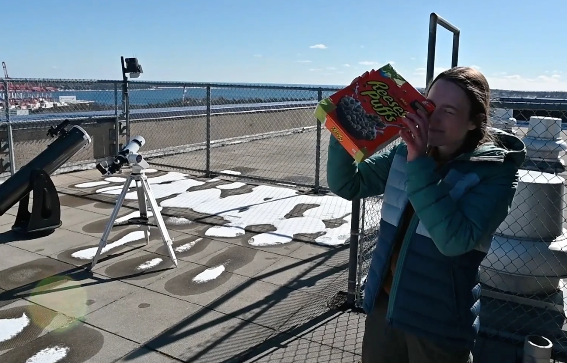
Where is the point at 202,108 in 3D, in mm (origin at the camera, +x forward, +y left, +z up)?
(11820, 1999, 1792)

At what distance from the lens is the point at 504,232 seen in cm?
434

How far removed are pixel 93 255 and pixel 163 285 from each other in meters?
1.20

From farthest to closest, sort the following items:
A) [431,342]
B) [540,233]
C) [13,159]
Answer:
[13,159], [540,233], [431,342]

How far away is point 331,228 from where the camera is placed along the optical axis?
21.5ft

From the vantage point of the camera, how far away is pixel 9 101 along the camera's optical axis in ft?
27.9

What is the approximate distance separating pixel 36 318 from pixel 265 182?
5.72m

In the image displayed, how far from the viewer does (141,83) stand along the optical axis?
10.2m

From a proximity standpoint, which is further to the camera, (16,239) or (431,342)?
(16,239)

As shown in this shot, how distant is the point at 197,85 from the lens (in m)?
9.60

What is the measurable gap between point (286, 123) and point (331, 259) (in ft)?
39.9

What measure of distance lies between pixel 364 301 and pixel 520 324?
2.60 m

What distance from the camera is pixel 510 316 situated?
416 cm

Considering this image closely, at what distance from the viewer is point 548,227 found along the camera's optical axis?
4297mm

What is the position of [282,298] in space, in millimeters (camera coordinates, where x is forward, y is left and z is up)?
(4406, 12, -1075)

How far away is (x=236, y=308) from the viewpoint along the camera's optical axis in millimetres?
4180

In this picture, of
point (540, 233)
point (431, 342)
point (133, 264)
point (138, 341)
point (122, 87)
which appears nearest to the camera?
point (431, 342)

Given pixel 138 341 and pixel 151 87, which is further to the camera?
pixel 151 87

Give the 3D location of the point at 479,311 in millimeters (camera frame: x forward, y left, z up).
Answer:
(1937, -792, -523)

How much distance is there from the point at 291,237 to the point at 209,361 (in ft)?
9.42

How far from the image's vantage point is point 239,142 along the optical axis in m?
14.5

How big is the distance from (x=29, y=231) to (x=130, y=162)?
1781 millimetres
